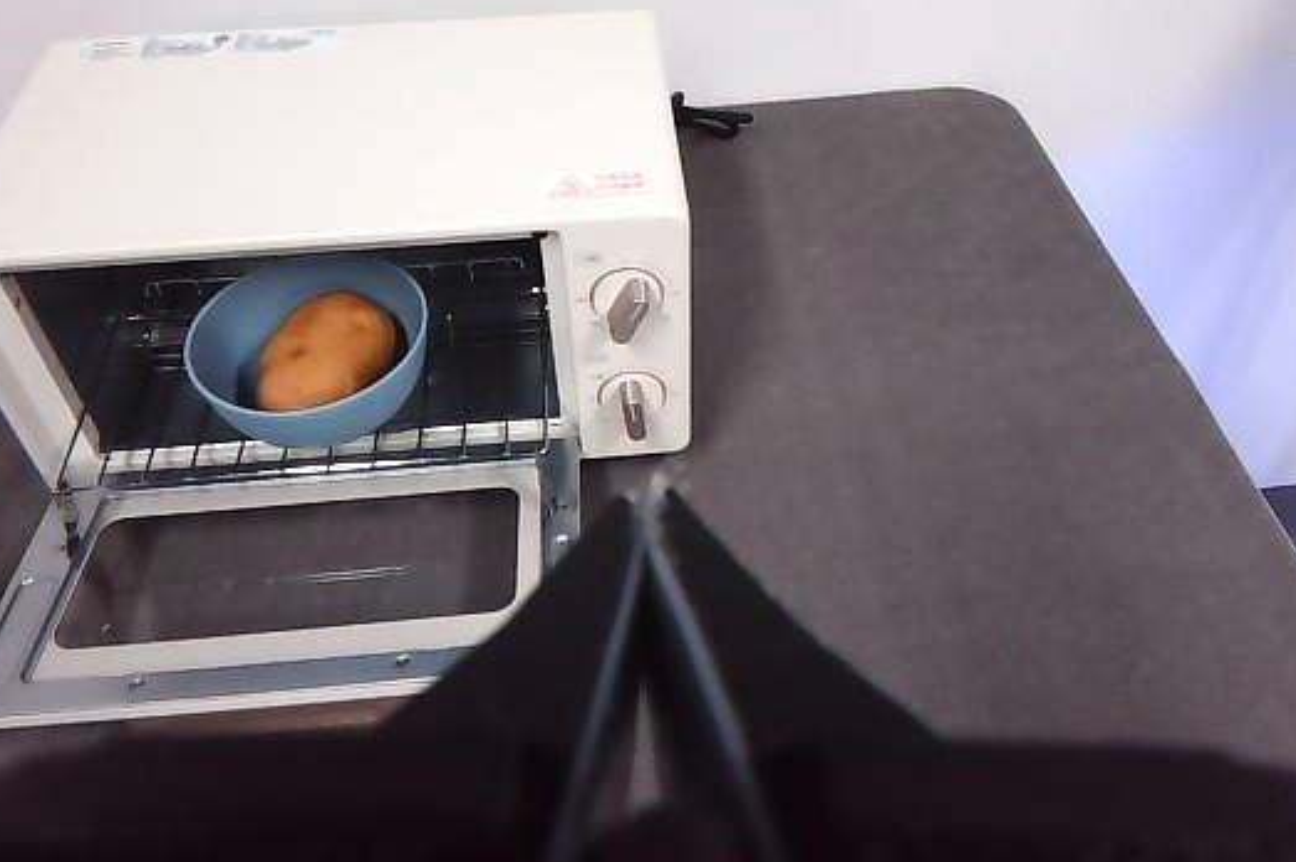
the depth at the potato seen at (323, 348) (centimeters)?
55.7 centimeters
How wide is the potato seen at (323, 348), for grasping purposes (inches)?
2.9 inches
